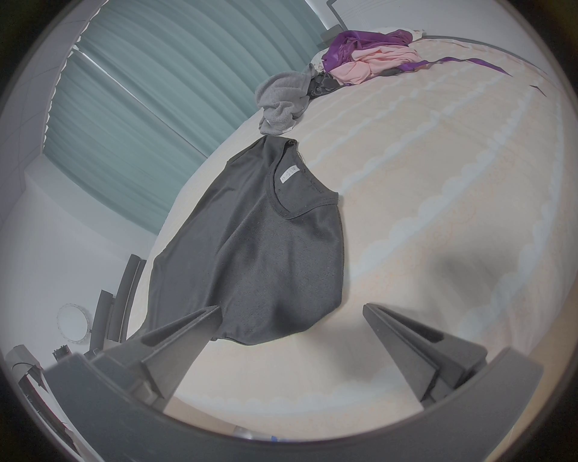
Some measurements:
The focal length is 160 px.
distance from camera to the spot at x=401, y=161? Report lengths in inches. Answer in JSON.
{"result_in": 4.8}
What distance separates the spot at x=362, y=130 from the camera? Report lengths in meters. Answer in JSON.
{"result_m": 0.178}
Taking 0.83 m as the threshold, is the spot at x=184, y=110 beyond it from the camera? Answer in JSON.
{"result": true}
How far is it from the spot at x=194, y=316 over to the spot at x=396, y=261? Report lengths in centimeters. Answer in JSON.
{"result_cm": 13.0}
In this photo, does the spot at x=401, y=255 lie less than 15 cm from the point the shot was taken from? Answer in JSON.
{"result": true}
